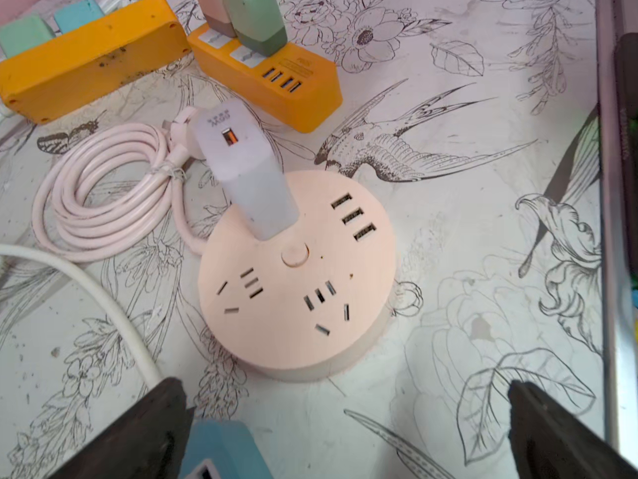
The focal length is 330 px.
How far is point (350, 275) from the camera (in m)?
0.168
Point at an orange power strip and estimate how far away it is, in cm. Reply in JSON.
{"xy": [270, 77], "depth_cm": 25.7}
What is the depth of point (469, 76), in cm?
27.6
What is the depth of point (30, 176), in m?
0.277
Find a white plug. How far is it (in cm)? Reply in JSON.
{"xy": [244, 176], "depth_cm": 14.4}
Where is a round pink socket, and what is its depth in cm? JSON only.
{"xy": [301, 299], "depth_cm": 16.5}
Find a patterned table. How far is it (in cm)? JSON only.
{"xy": [482, 47], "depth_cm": 29.3}
